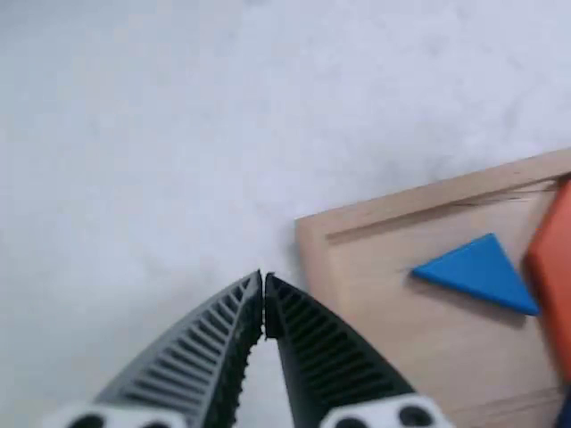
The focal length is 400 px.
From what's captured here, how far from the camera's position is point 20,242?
0.582 feet

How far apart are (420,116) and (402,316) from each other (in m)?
0.09

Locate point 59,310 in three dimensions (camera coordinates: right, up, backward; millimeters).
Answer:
(-94, -40, -169)

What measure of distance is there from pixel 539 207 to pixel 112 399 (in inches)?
6.54

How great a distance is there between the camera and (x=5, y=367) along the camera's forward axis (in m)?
0.16

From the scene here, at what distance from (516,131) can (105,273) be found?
0.19m

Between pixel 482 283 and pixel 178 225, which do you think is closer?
pixel 482 283

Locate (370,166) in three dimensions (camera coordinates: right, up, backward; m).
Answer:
(0.037, 0.022, -0.175)

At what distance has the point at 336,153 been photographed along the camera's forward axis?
178 mm

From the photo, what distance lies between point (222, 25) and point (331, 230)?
4.58 inches

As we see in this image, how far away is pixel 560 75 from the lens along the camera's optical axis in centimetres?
18.0

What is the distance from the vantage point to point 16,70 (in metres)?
0.20

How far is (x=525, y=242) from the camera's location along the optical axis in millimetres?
162

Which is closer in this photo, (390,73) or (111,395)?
(111,395)

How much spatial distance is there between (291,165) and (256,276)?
72mm

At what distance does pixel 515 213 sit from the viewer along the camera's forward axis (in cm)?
16.5

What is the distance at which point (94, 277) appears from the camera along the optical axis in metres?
0.17

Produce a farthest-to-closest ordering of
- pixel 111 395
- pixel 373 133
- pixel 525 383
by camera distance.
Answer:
pixel 373 133 → pixel 525 383 → pixel 111 395

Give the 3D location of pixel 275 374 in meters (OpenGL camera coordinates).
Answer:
(-0.004, -0.061, -0.157)

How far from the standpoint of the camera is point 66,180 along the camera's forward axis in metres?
0.18

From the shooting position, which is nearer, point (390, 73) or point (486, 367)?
point (486, 367)

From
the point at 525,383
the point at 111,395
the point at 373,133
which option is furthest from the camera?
the point at 373,133

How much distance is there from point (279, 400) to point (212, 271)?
57mm
